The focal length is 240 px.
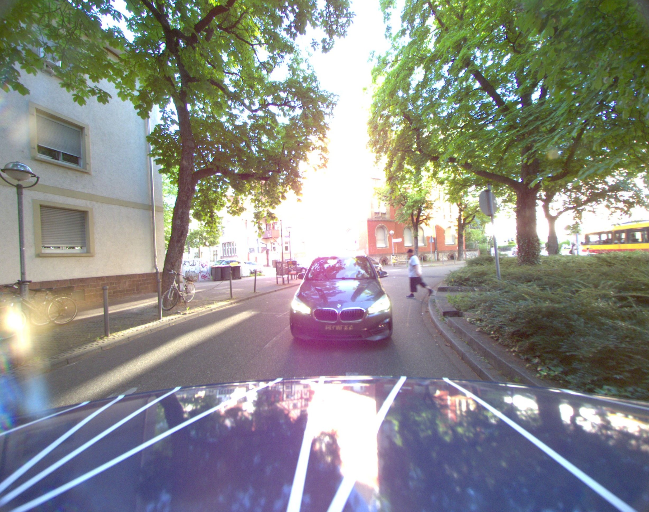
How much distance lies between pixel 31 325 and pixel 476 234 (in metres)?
46.4

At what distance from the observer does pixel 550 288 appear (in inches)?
156

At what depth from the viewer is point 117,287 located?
9.37 metres

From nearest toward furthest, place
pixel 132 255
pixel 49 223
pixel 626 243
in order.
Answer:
pixel 49 223
pixel 132 255
pixel 626 243

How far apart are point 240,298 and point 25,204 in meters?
6.93

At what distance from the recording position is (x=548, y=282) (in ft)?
15.5

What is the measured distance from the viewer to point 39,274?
7.31 m

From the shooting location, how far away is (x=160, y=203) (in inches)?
440

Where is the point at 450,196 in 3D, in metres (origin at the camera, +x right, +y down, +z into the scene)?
(7.54, -3.56, 14.38)

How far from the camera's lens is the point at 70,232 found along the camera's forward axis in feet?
27.2

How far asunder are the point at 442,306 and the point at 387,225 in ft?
75.4

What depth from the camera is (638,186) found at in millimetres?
13149

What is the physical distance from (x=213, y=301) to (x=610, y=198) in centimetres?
2001

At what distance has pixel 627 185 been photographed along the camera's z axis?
13.1m

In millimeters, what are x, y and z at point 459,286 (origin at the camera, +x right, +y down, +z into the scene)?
(4725, 1052, 8403)

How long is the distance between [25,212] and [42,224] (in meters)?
0.54

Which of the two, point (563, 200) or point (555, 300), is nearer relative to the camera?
point (555, 300)

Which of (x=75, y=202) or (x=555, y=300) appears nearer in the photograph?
(x=555, y=300)

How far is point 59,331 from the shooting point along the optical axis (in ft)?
19.1

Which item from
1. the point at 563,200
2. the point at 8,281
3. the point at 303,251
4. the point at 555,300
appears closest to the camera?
the point at 555,300

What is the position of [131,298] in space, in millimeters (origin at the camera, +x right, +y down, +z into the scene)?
(-7943, 1768, 9831)

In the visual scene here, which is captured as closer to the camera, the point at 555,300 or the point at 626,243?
the point at 555,300

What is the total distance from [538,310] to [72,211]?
12654 mm
